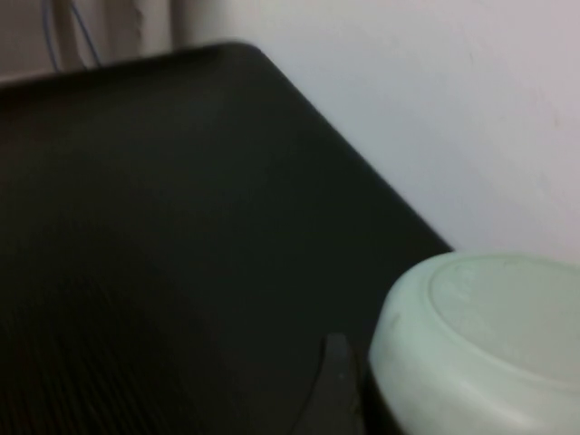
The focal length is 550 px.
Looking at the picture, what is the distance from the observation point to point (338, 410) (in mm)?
84

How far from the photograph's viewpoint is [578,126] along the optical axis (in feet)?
1.024

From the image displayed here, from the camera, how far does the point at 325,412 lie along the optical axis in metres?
0.083

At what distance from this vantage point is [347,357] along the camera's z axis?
9.8cm

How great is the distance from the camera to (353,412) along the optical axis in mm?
83

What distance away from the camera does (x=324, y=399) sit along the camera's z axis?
8.7 centimetres

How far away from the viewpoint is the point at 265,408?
0.275m
